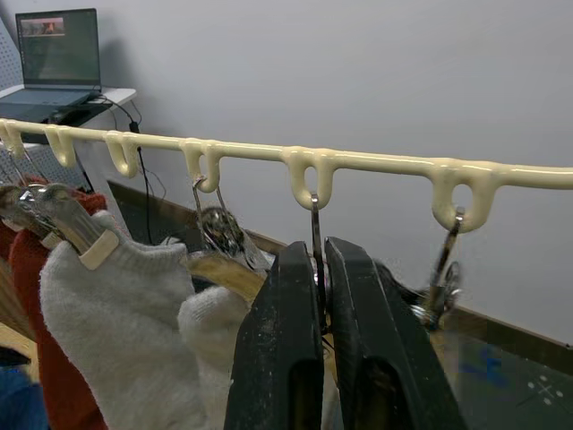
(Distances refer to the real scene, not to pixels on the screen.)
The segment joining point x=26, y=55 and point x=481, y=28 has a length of 1.178m.
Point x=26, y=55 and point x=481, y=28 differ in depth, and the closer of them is point x=481, y=28.
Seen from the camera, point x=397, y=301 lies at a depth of 0.071m.
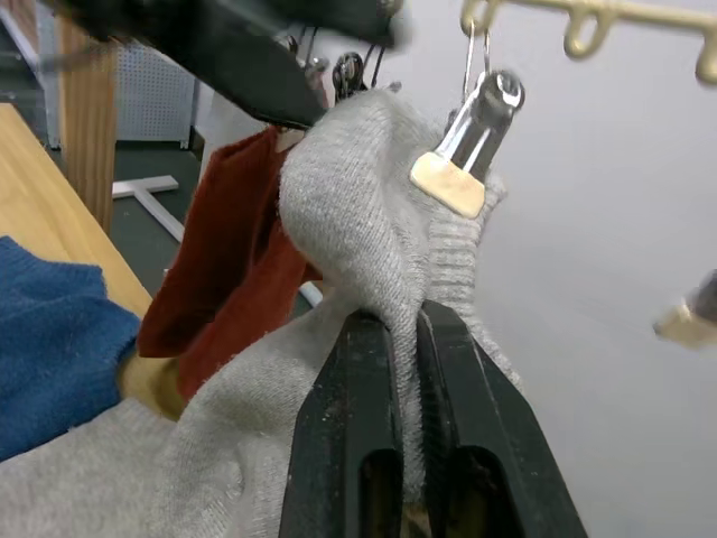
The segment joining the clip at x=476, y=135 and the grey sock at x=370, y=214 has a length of 0.056m.
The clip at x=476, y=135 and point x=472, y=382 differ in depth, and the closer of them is point x=472, y=382.
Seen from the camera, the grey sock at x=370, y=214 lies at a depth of 0.086m.
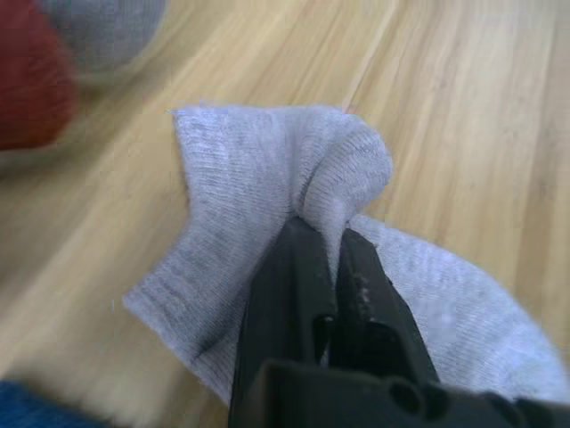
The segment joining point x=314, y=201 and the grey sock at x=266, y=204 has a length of 0.013m.
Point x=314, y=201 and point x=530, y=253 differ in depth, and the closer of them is point x=314, y=201.
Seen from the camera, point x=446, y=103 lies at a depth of 0.159m.
